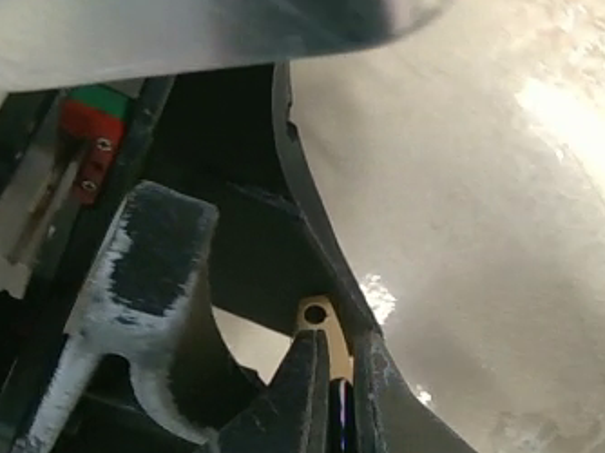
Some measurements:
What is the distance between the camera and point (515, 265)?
23.0 centimetres.
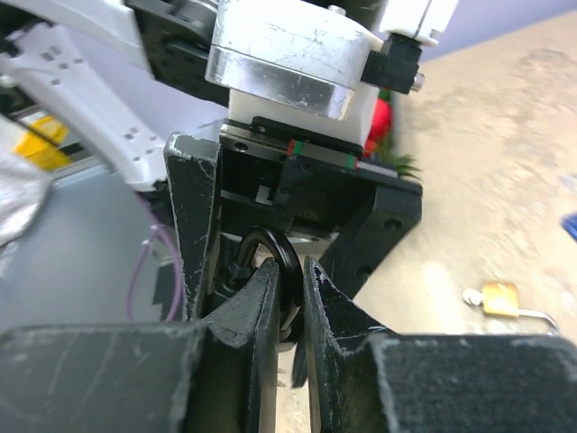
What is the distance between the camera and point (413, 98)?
61.3 centimetres.
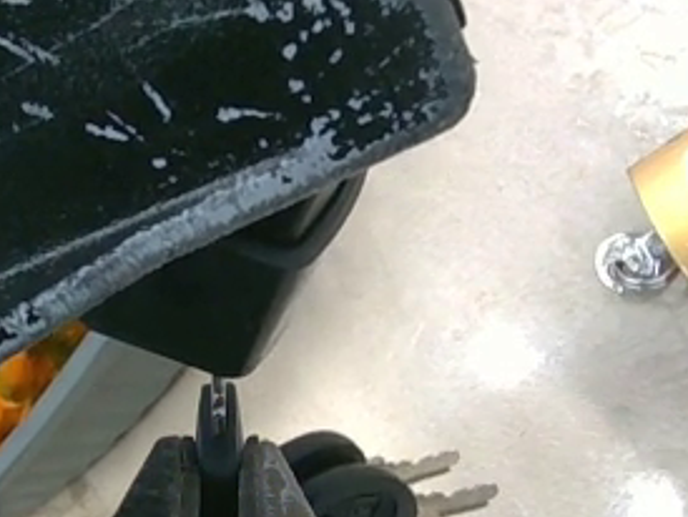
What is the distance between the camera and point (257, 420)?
32.3 centimetres.
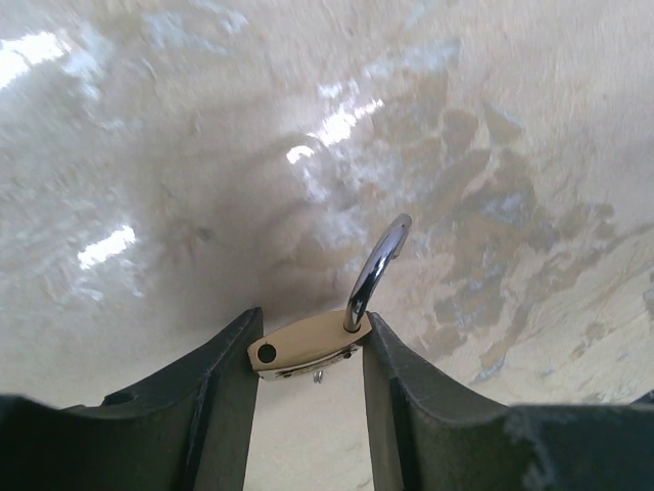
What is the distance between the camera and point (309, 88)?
11.7 centimetres.
